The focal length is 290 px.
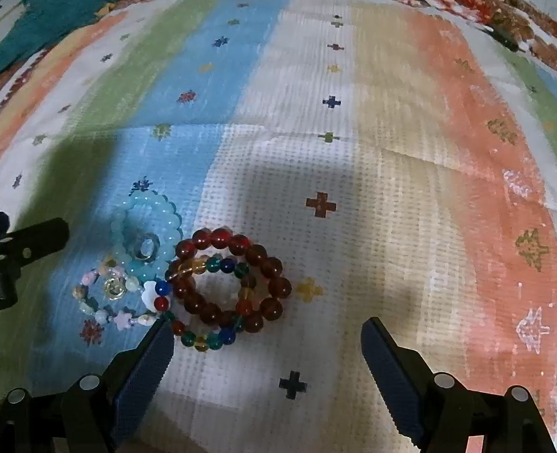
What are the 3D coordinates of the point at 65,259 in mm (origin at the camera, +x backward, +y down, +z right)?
(-184, 23, -171)

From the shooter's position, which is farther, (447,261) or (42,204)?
(42,204)

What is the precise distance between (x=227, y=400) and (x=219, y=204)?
12.7 centimetres

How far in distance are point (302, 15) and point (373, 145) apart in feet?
0.90

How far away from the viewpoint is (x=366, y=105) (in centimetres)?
23.8

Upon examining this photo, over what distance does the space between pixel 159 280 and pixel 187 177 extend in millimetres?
81

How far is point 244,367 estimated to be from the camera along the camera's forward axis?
14.9cm

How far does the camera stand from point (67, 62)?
0.35 m

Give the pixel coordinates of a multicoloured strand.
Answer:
(209,340)

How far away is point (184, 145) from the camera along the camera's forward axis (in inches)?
8.86

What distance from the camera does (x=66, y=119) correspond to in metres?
0.27

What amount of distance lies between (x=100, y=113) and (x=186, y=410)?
30.4 cm

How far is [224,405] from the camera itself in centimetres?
14.0

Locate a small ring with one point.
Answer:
(145, 246)

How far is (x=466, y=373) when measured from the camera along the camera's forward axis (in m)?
0.14

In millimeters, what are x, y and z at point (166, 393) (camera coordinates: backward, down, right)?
(-143, 100, -68)

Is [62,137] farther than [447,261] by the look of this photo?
Yes

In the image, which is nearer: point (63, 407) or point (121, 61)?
point (63, 407)

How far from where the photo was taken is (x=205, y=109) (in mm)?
245
